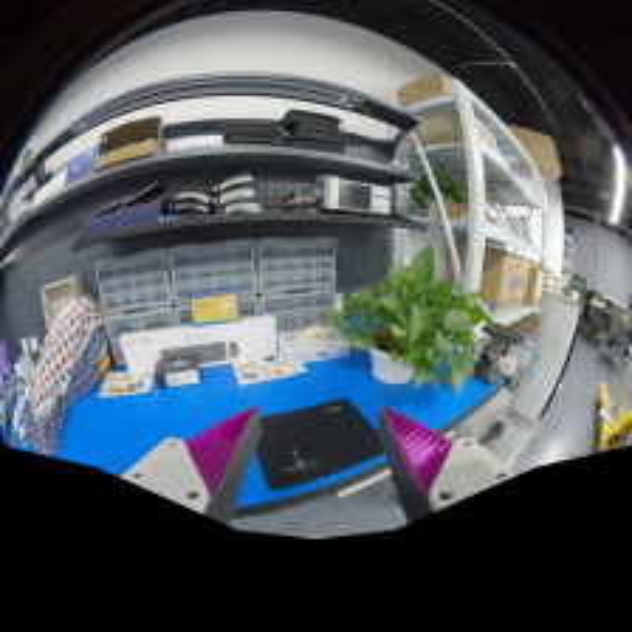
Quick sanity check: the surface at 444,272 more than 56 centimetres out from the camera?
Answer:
Yes
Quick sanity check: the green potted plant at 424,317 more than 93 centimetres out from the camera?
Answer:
No
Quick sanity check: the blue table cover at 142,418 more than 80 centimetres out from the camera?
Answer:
No
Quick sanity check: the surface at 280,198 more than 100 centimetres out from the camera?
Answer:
No
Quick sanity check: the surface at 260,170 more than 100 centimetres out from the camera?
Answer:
No
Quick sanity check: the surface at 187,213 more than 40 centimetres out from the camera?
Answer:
Yes
